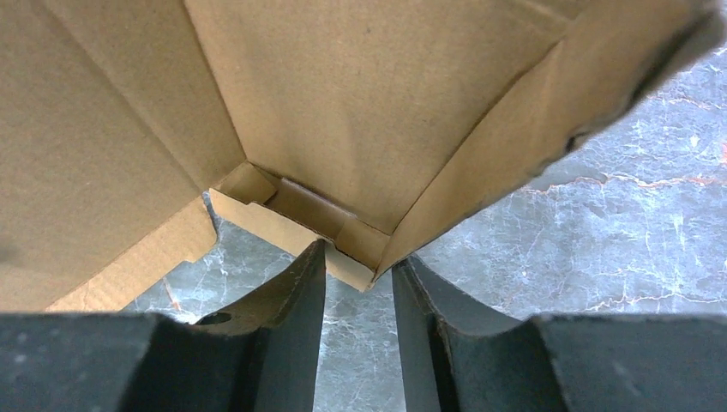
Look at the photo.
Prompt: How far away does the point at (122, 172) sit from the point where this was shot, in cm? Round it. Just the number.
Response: 11

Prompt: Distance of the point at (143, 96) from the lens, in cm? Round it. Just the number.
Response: 10

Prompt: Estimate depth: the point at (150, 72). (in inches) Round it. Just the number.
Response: 4

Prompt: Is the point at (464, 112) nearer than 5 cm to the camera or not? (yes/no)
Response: no

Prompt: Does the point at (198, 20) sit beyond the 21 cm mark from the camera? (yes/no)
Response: no

